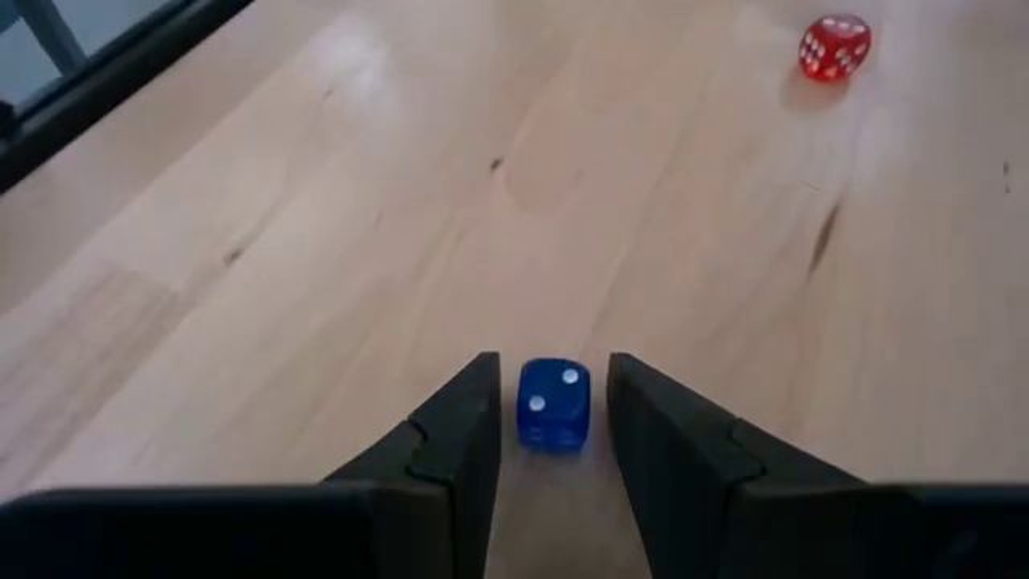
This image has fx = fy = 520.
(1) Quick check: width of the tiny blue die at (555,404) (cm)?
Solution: 1.3 centimetres
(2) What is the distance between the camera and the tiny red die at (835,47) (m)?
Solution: 0.154 metres
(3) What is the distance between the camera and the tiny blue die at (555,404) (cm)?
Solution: 9.7 centimetres
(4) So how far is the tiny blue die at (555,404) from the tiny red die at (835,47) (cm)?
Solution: 14.1 centimetres
